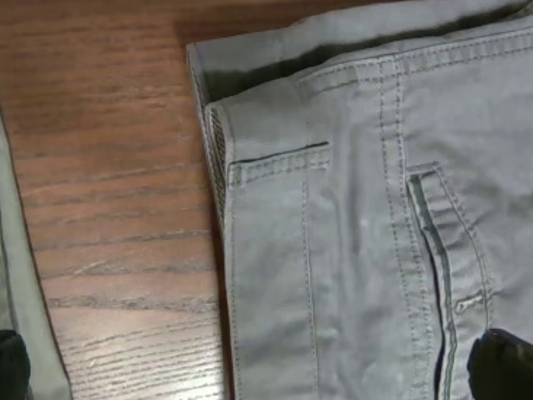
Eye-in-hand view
Best lateral move for the gripper to clear the grey cloth at (459,137): left.
the location of the grey cloth at (459,137) relative to the stitched pocket at (453,246), in camera left/right, up/down, forward/back: 0.00 m right, 0.05 m up and 0.00 m forward
